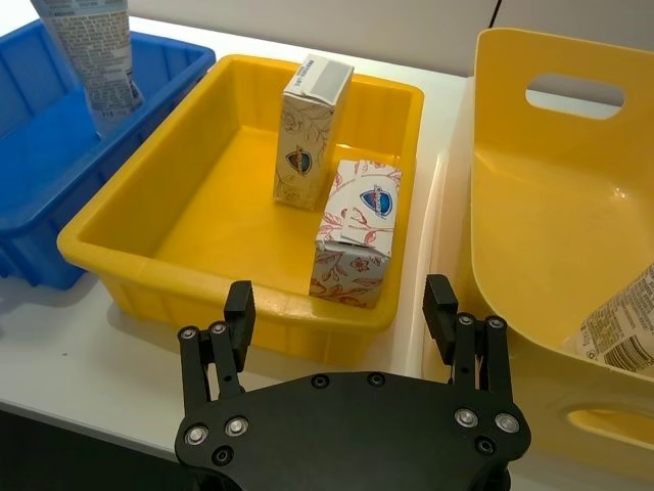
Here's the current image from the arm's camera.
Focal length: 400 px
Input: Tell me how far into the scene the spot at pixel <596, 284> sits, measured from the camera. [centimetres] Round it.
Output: 30 cm
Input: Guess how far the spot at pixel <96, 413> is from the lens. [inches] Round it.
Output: 9 in
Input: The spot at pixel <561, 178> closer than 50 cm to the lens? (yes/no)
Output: yes
